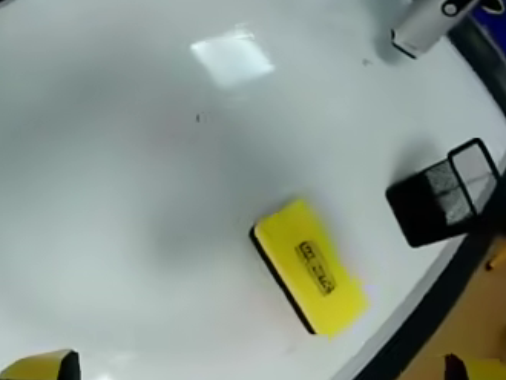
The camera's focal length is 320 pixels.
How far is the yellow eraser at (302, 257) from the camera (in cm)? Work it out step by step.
Physical span ≈ 11.0 cm
Edges: (274, 213), (346, 326)
Span in pixels = √((346 - 274)² + (326 - 213)²) = 134 px
Depth = focal length · physical span / span in pixels = 320 · 11.0 / 134 = 26.3 cm
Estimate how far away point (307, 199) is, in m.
0.295
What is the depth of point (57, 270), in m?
0.213
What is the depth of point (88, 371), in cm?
20.1
